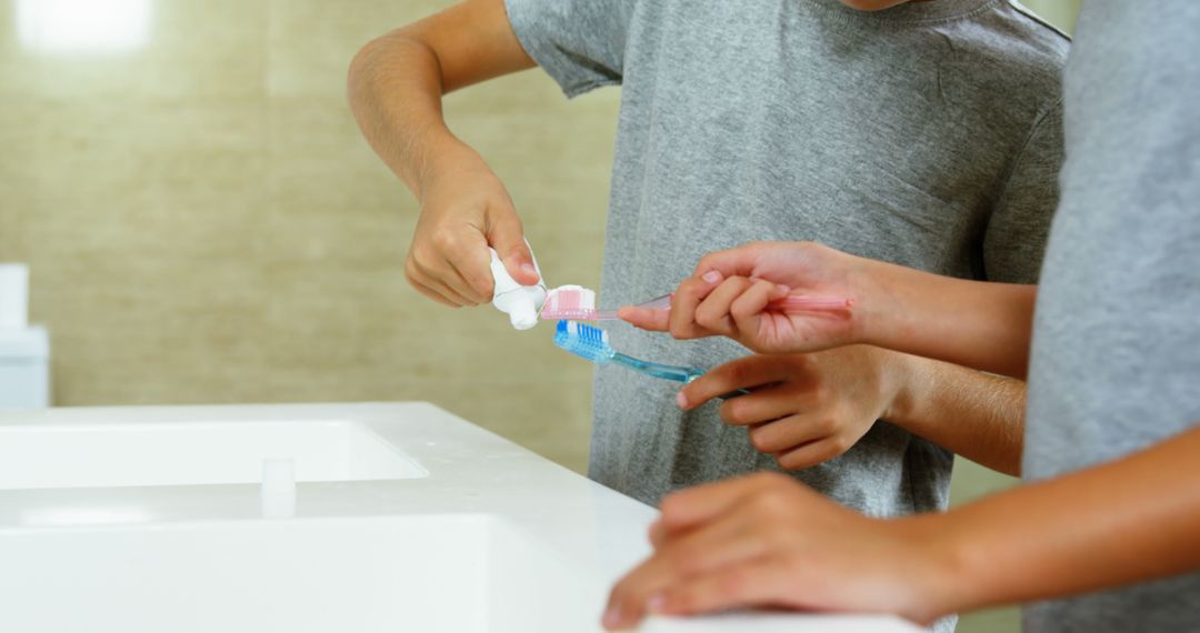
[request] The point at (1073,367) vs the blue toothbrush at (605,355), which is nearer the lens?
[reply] The point at (1073,367)
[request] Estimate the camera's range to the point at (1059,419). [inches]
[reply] Approx. 31.5 inches
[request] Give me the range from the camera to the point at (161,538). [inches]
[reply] Approx. 34.7 inches
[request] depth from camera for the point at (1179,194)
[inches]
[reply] Approx. 30.1 inches
